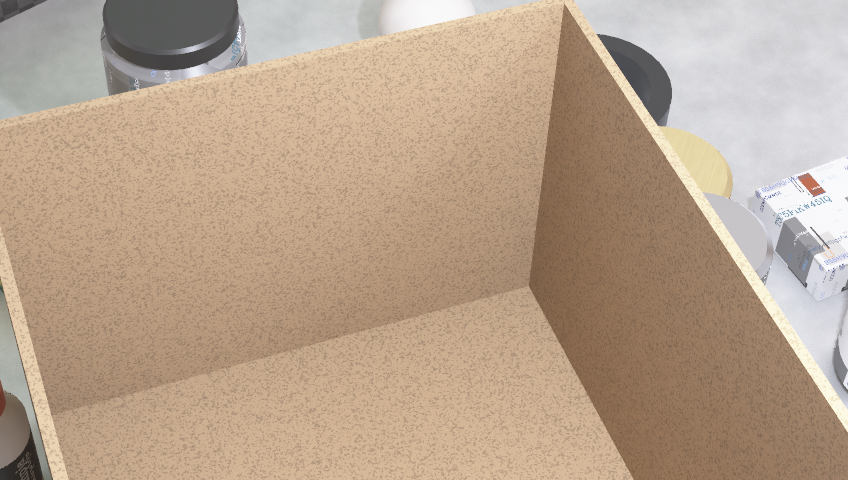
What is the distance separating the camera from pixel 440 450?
2.859ft

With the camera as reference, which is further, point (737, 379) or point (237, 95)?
point (237, 95)

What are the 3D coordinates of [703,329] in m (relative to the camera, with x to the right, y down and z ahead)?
(0.127, 0.041, 0.728)

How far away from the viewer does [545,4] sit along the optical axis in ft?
2.591

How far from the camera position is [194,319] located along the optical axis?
864 mm

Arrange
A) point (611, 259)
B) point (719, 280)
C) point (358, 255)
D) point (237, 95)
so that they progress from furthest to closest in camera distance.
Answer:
point (358, 255)
point (611, 259)
point (237, 95)
point (719, 280)

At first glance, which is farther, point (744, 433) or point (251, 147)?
point (251, 147)

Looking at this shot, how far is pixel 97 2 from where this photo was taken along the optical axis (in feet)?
3.668

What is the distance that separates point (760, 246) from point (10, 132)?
384mm

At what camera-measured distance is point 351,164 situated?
82.0 cm

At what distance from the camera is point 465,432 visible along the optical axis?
88.0 cm

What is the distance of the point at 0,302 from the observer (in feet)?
3.067

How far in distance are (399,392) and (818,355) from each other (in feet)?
0.807

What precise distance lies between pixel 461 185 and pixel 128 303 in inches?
7.40

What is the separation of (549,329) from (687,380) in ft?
0.588

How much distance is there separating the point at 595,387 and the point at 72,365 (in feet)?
0.936

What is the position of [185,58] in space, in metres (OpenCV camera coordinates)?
(-0.131, -0.100, 0.878)

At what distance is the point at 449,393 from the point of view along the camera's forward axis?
897 millimetres

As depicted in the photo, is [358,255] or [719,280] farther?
[358,255]

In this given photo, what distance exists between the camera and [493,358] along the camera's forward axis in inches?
36.02

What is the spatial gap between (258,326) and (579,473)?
0.194 metres

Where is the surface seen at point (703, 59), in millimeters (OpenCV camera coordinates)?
(192, -124, 1098)

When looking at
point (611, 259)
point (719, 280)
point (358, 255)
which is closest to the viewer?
point (719, 280)
